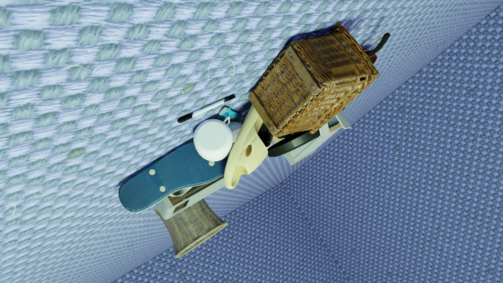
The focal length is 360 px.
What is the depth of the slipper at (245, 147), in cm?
91.9
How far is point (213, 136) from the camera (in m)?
0.845
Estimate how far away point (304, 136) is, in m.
1.193
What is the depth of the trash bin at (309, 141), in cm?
143.8
